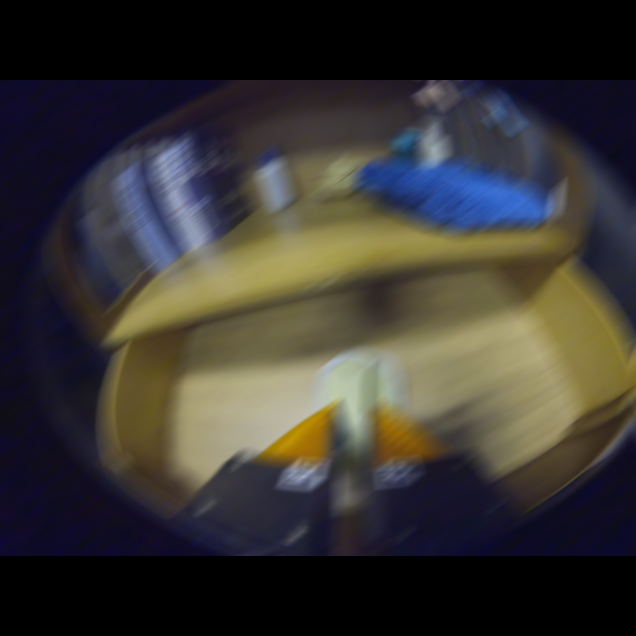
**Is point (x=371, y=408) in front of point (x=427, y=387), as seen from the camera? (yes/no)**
yes

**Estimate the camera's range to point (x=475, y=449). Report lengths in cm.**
10.7 centimetres

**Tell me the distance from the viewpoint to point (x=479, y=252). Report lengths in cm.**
12.2 centimetres

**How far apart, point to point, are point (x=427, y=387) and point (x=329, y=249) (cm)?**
16.1 centimetres

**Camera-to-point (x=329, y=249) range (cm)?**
16.0 centimetres

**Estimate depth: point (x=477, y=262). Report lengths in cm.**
12.5 centimetres

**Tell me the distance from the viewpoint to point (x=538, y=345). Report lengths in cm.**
14.5 centimetres

